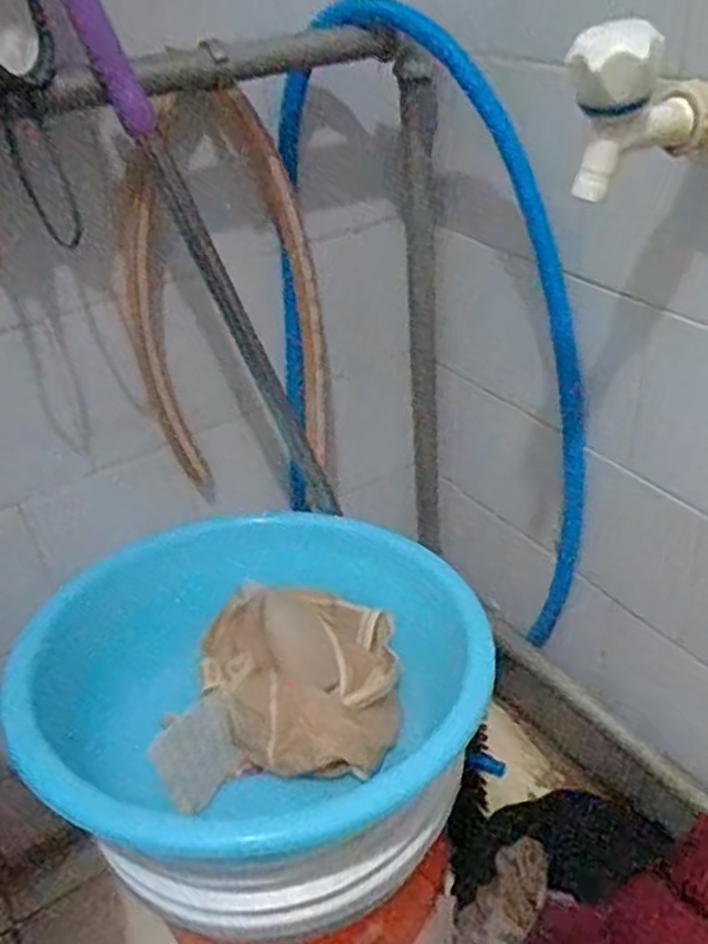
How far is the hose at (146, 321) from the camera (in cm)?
70.3
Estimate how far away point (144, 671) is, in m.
0.582
